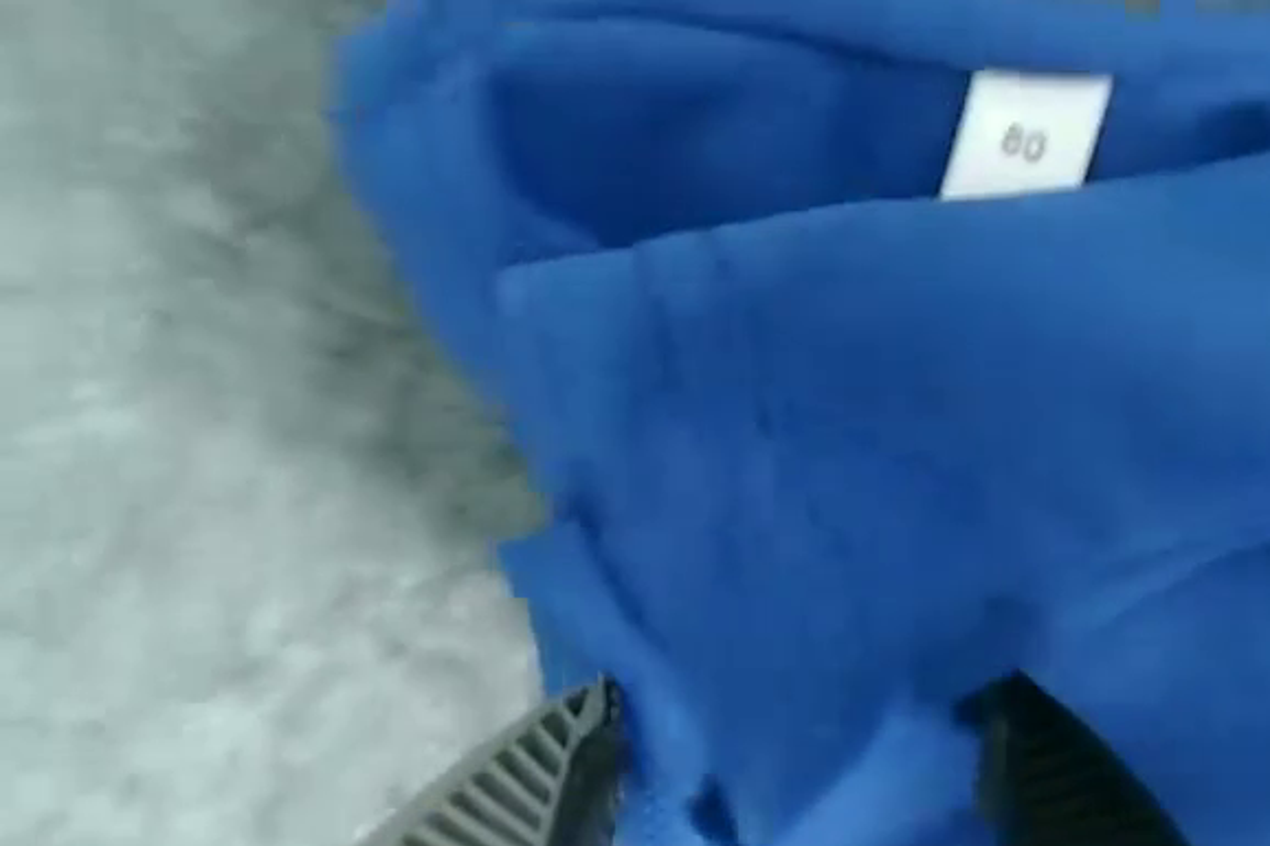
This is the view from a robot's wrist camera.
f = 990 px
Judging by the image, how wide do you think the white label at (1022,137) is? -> about 1.4 cm
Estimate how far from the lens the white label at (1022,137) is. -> about 10.8 cm
